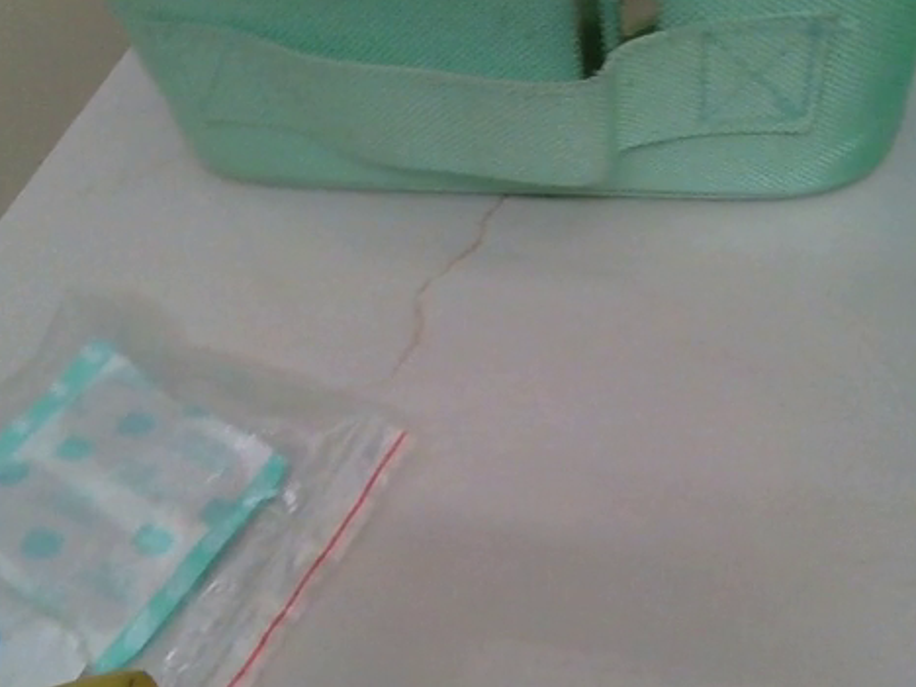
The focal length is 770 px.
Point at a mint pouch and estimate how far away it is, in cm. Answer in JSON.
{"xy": [496, 73], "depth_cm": 20.2}
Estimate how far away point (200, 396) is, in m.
0.22
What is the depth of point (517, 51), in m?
0.20
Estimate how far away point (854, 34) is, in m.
0.18
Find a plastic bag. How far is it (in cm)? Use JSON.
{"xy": [104, 503], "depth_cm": 20.3}
